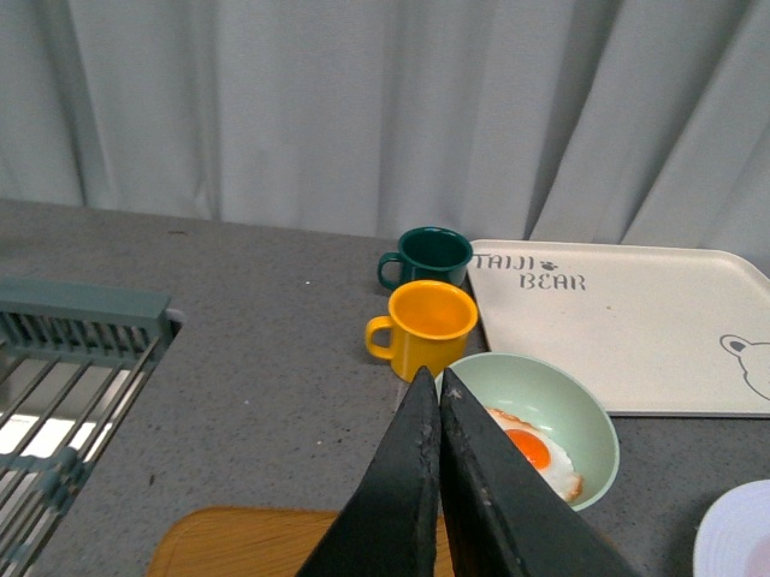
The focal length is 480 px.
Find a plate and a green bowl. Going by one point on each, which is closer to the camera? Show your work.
Plate: pixel (736, 534), depth: about 31.0 cm
Green bowl: pixel (578, 404), depth: about 36.3 cm
Compare the depths: 31.0 < 36.3
Answer: plate
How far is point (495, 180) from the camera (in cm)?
56.1
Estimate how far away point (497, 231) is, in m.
0.603
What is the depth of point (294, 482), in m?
0.343
